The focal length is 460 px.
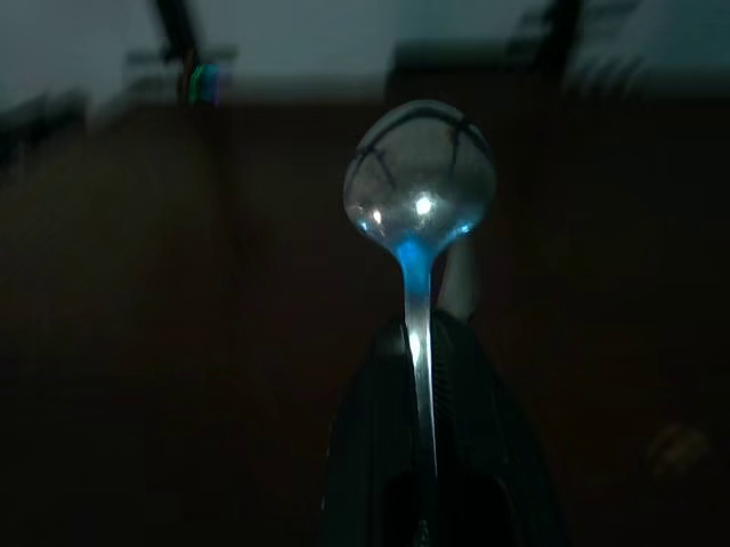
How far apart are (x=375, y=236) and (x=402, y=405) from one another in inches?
1.96

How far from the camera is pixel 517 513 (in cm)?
6.1

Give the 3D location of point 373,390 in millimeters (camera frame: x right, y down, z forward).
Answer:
(1, 20, 78)

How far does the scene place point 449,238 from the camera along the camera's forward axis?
11.0cm

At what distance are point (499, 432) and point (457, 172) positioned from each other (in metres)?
0.062

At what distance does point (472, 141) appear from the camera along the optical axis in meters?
0.118

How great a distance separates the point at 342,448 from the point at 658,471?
0.146 meters

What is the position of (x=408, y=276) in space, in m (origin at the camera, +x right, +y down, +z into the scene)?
(0.010, 0.002, 0.109)

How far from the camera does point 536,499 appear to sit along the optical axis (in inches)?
2.46

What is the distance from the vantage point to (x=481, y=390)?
78 mm

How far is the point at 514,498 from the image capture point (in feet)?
0.206

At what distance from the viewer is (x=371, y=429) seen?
0.071m

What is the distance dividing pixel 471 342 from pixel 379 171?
0.157 feet

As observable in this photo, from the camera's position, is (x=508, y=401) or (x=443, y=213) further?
(x=443, y=213)

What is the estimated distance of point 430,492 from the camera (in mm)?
69

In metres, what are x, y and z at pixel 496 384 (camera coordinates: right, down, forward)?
(0.023, 0.020, 0.080)

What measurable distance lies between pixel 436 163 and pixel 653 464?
13.7cm

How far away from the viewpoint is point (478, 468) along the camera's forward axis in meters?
0.066
